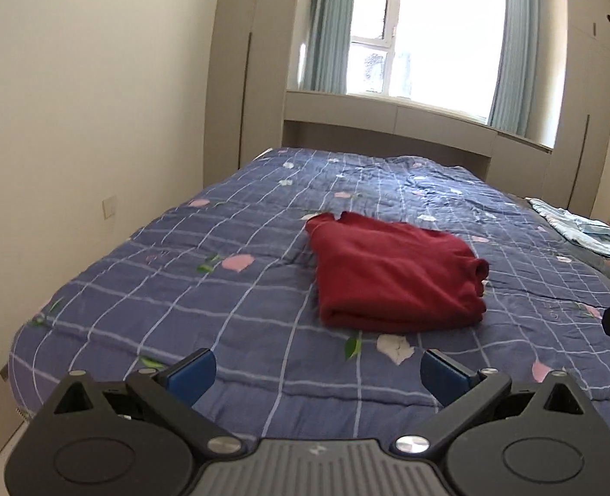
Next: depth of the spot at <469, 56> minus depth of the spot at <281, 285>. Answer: 159.2 centimeters
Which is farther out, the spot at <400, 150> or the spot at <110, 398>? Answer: the spot at <400, 150>
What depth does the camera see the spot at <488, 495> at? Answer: 3.6 centimeters
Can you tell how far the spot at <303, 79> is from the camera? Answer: 219.8 centimeters
